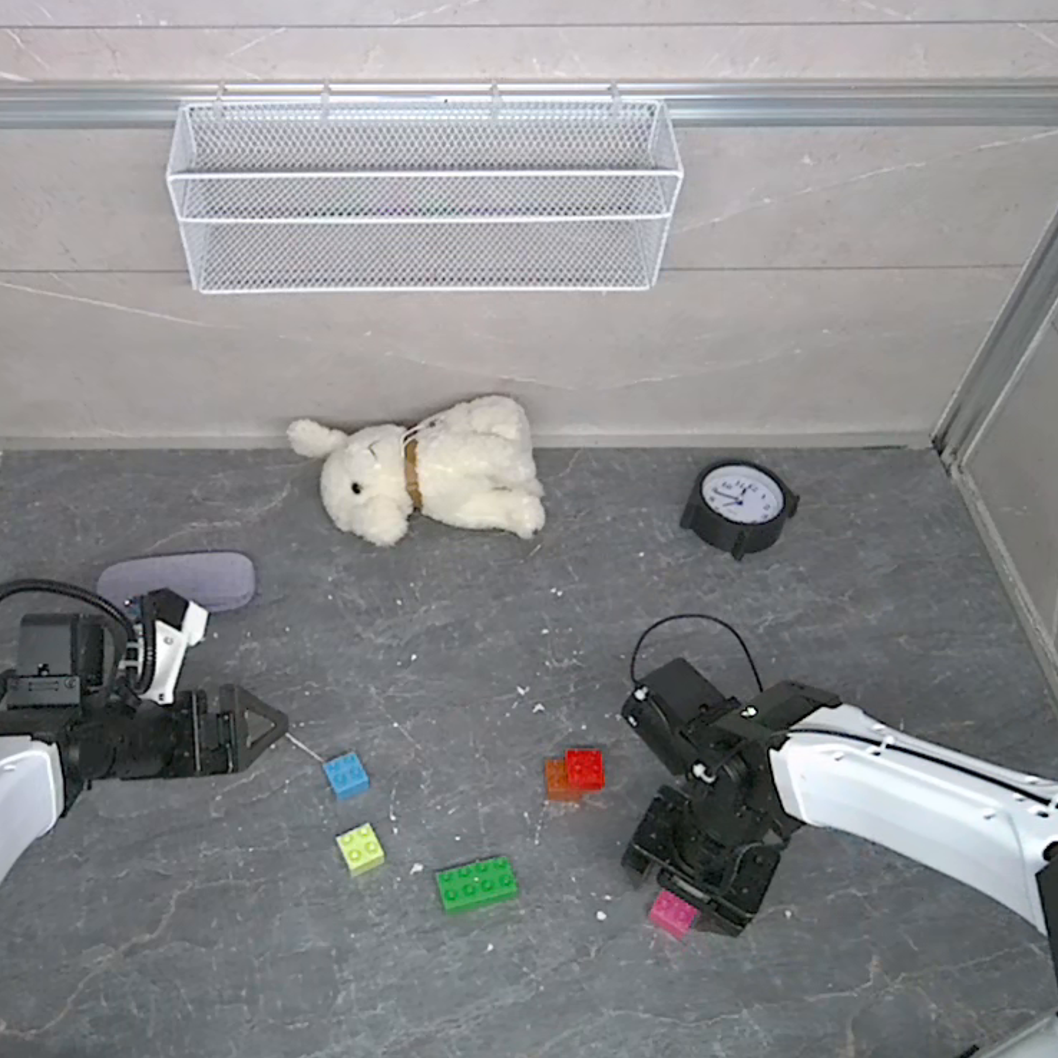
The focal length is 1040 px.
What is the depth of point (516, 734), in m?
0.989
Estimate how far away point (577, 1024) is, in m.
0.830
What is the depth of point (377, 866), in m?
0.902
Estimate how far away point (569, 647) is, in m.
1.055
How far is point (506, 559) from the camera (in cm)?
112.7
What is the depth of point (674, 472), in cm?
120.9
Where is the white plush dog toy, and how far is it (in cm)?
(469, 458), 107.7 cm
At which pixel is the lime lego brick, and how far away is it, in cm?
(361, 847), 90.1 cm
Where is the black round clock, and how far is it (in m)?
(737, 508), 1.132 m
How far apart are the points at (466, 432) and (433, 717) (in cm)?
30.2
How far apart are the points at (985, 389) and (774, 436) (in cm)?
23.1
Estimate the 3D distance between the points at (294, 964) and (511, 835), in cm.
21.6
